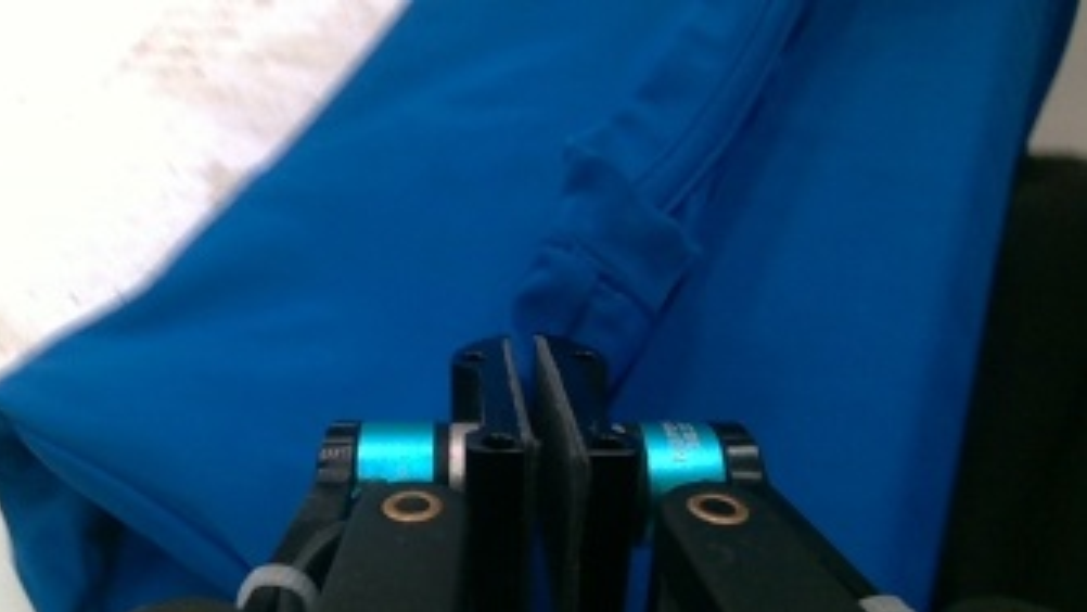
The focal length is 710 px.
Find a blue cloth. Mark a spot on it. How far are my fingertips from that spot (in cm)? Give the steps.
Where the fingertips would meet: pixel (522, 403), depth ~ 11.2 cm
Blue cloth: pixel (685, 183), depth ~ 14.6 cm
Forward = object depth - fingertip depth = 14.6 - 11.2 = 3.4 cm
Right of the fingertips ~ 3.7 cm
Down from the fingertips ~ -4.5 cm
Distance = sqrt(forward**2 + right**2 + down**2) = sqrt(3.4**2 + 3.7**2 + (-4.5)**2) = 6.7 cm
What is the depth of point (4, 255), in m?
0.21
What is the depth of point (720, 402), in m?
0.12
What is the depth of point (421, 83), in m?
0.20
